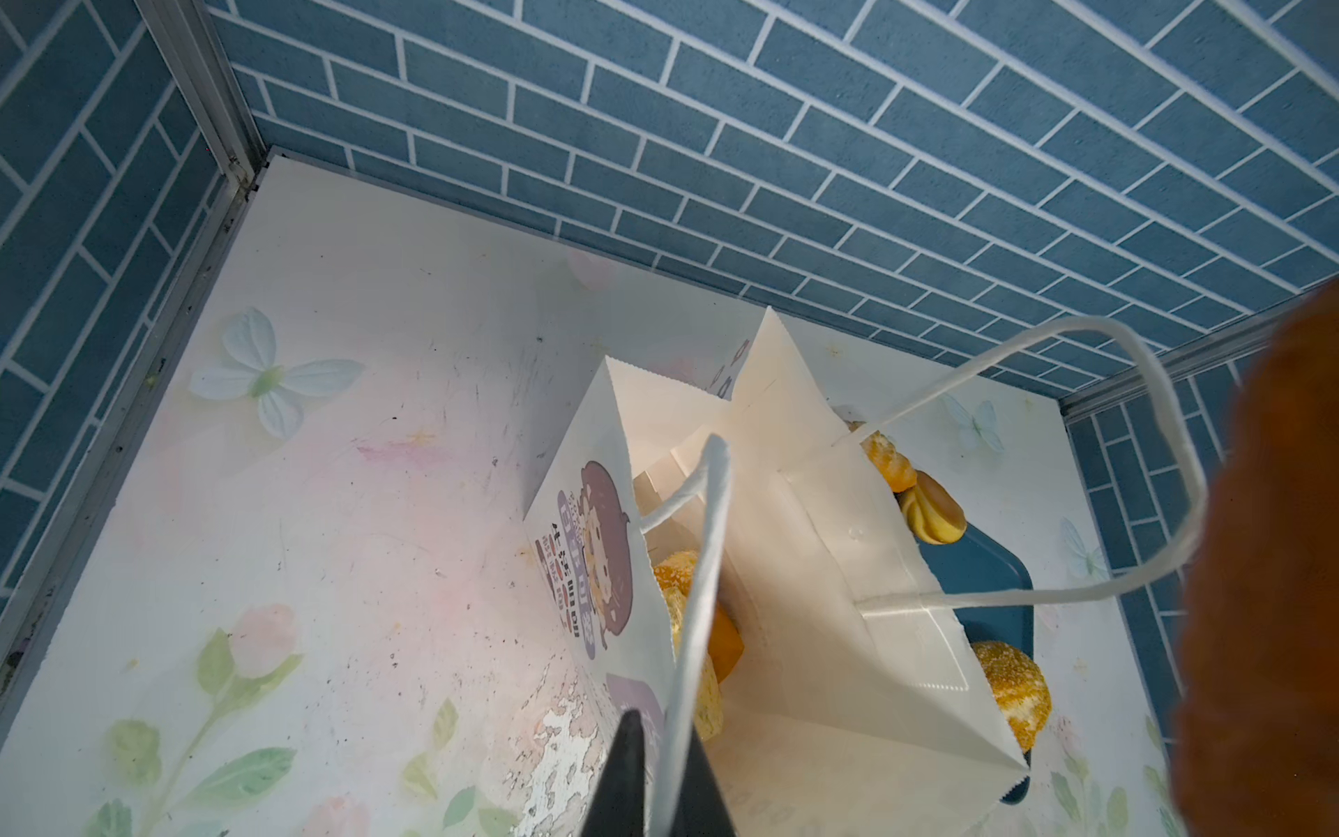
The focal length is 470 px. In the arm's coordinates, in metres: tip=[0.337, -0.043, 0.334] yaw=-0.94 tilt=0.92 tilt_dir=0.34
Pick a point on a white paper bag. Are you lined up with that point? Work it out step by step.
White paper bag: pixel (867, 739)
Where the gripper would land if lowered vertically: (502, 688)
Gap right in the image: about 0.163 m
Gap up in the image: about -0.020 m
Image right, in the arm's axes = (cos(yaw), sin(yaw)) = (cos(-0.94), sin(-0.94)) = (0.590, -0.808)
Image up, in the arm's axes = (-sin(yaw), cos(yaw)) = (0.808, 0.590)
Move = gap right * image right + gap up * image up = 0.163 * (0.590, -0.808) + (-0.020) * (0.808, 0.590) = (0.080, -0.144) m
Goal = tip + move = (0.337, -0.043) + (0.080, -0.144) = (0.417, -0.187) m
Distance to move = sqrt(0.080^2 + (-0.144)^2) = 0.165 m
Lined up (within 0.02 m)? 0.165 >= 0.02, so no
